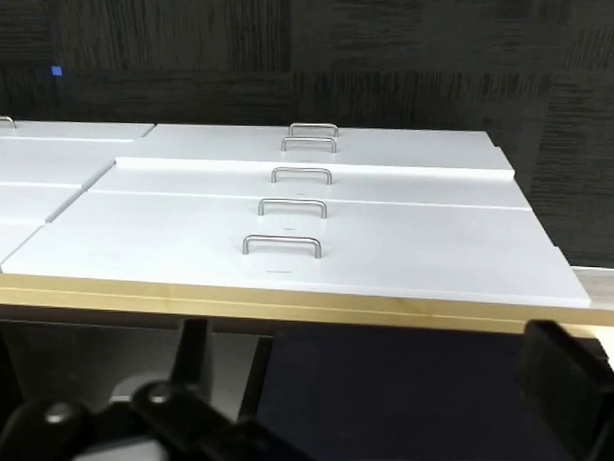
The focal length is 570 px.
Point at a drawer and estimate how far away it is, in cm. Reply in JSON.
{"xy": [355, 186], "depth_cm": 102.0}
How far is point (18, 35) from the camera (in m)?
1.433
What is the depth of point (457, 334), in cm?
63.8
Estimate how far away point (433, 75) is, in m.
1.339
